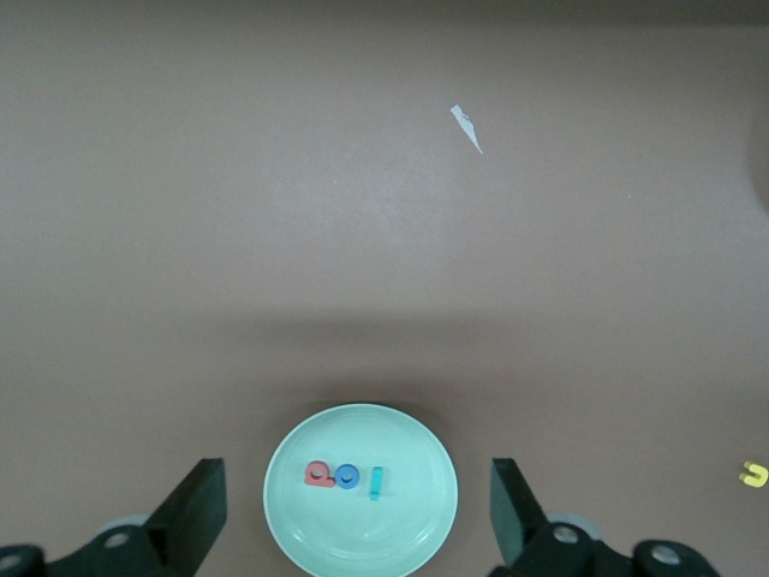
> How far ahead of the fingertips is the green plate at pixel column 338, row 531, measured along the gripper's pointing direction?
approx. 317 mm
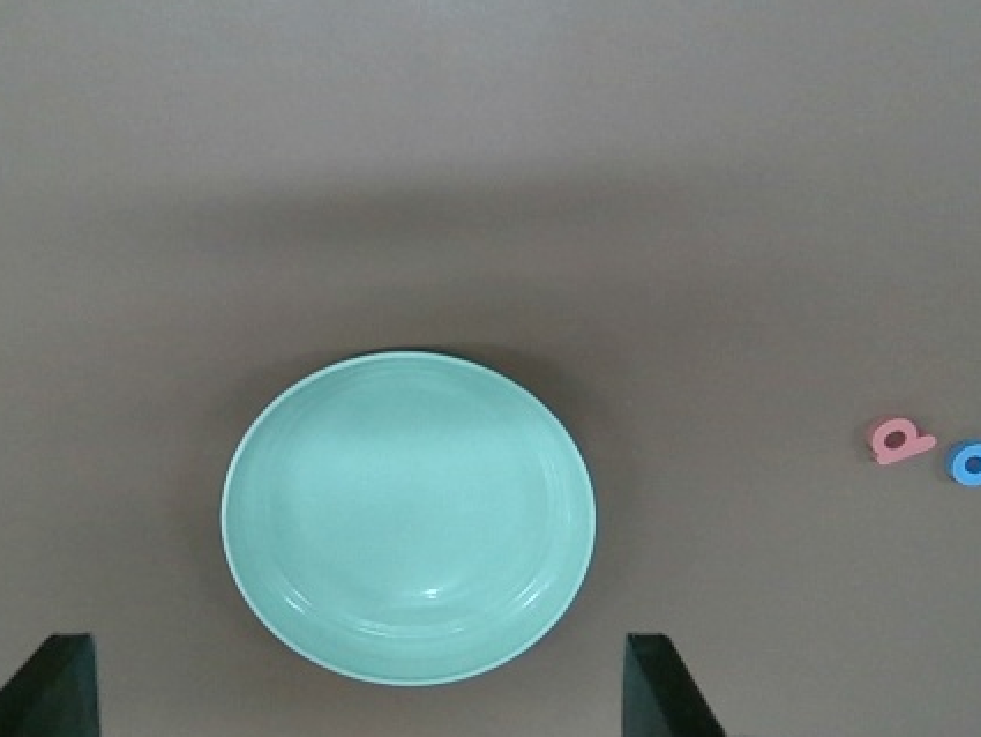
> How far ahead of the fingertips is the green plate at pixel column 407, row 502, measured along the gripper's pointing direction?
approx. 325 mm
